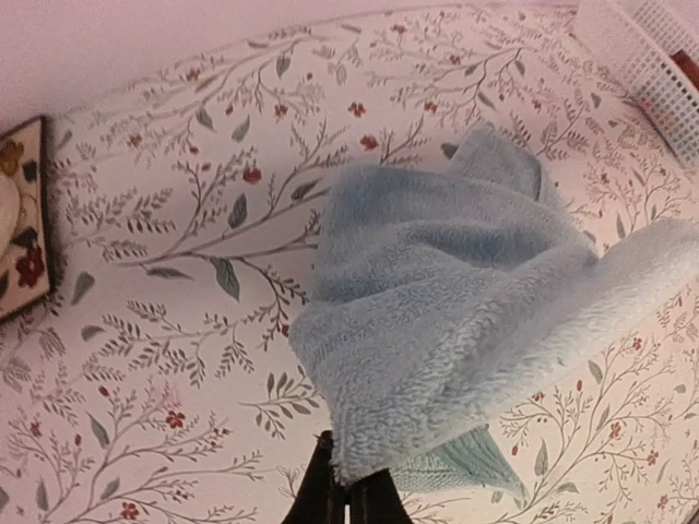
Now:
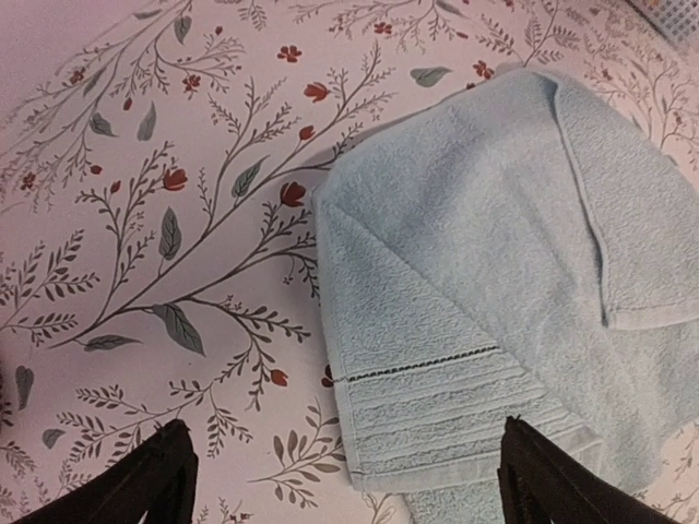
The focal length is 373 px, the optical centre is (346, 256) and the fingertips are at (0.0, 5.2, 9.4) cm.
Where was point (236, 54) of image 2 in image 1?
[318, 97]
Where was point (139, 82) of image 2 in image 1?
[241, 96]
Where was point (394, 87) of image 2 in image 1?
[425, 153]
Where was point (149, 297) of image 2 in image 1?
[210, 250]
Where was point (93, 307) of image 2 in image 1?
[164, 245]
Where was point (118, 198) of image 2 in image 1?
[206, 175]
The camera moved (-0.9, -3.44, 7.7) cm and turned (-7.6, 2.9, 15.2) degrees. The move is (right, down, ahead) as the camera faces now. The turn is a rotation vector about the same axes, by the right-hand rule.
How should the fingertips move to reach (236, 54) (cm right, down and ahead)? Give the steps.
Same point in image 1: (318, 97)
Lens distortion: too large to triangulate
Depth by eye ≈ 22.9 cm
Right of the camera ≈ -7.7 cm
Down from the camera ≈ -14.3 cm
Offset = (right, down, depth) - fingertips = (-7.7, -14.3, 22.9) - (0.0, 5.2, 9.4) = (-7.7, -19.5, 13.5) cm
Would closing now pinch that exact spot? no
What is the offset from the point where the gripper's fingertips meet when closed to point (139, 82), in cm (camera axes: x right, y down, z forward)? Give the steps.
Same point in image 1: (241, 96)
Lens distortion: too large to triangulate
Depth by eye ≈ 22.0 cm
Right of the camera ≈ -14.9 cm
Down from the camera ≈ -12.5 cm
Offset = (right, down, depth) - fingertips = (-14.9, -12.5, 22.0) - (0.0, 5.2, 9.4) = (-14.9, -17.7, 12.6) cm
Would closing now pinch that exact spot? no
